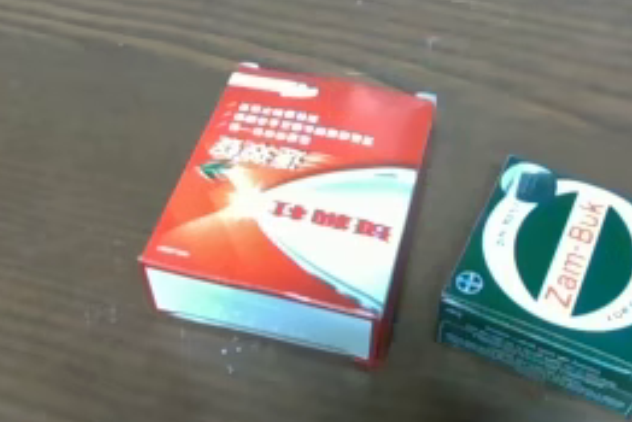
1. Looking at the picture, would you say the red box at x=271, y=264 is left or right of the dark green ointment box at x=565, y=276?
left
2. Would the red box at x=271, y=264 be too wide for fingers opened to 10 centimetres?
no
